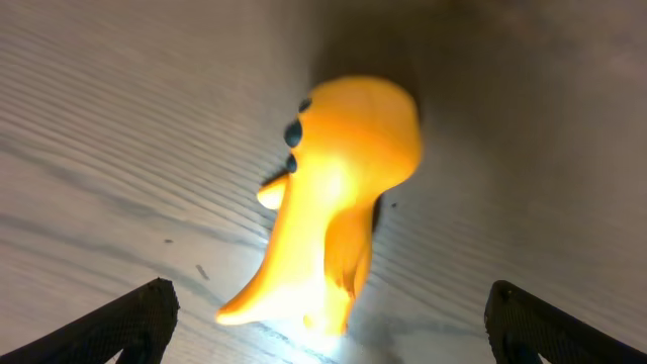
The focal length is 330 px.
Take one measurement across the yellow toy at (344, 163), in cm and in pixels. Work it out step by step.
Physical span ≈ 13.6 cm
Edge pixels: (277, 318), (382, 79)
Span in the image = sqrt((382 - 277)^2 + (318 - 79)^2) = 261 px
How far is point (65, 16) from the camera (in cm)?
21.2
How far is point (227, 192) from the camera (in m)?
0.23
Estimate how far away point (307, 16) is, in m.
0.20
